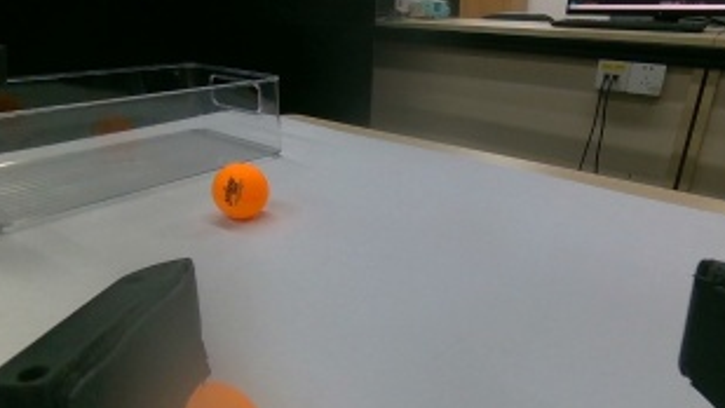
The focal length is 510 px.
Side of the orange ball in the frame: left.
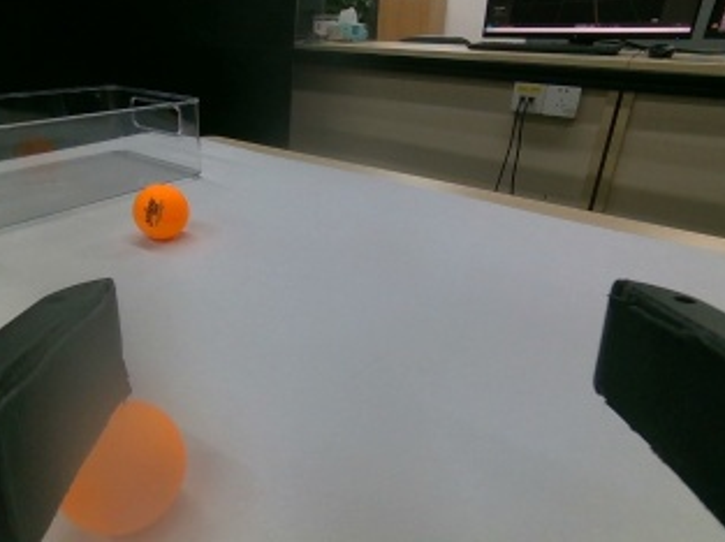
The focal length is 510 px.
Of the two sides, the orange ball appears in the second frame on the left.
